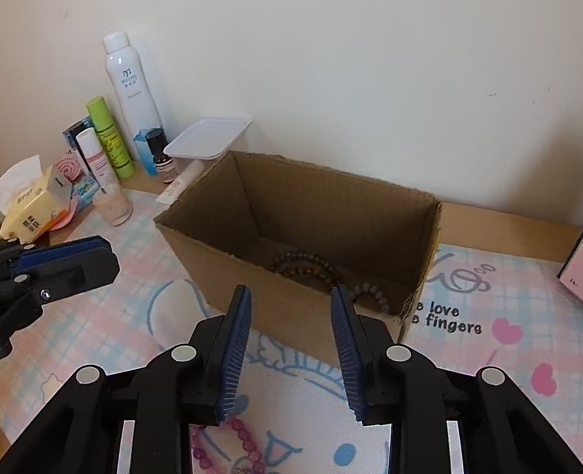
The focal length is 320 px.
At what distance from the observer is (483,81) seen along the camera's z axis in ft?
0.839

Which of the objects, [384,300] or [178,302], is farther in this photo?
[178,302]

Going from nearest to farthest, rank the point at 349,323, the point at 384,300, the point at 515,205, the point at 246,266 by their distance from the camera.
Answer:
the point at 349,323 < the point at 246,266 < the point at 384,300 < the point at 515,205

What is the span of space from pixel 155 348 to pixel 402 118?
0.350m

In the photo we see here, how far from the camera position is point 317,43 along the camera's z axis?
301 millimetres

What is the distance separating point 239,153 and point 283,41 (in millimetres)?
158

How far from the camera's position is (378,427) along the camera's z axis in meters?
0.204

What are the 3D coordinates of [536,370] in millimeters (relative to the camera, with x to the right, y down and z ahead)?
(206, 117, 197)

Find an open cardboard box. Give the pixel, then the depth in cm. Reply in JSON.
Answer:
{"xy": [307, 209], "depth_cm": 26.7}

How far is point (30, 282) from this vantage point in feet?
0.338

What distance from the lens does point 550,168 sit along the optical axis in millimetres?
277

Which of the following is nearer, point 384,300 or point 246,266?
point 246,266

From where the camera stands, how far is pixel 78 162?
50.9cm

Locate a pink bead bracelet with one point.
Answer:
(234, 461)

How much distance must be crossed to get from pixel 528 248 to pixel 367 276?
19.4 centimetres

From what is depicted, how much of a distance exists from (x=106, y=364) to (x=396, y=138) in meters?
0.396

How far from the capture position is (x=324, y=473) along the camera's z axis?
0.606ft

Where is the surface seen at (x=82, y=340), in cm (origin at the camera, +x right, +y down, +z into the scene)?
(-22.4, 11.5, 28.2)

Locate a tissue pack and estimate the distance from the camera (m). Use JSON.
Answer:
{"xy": [35, 204], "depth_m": 0.374}

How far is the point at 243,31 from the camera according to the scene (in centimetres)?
31.8
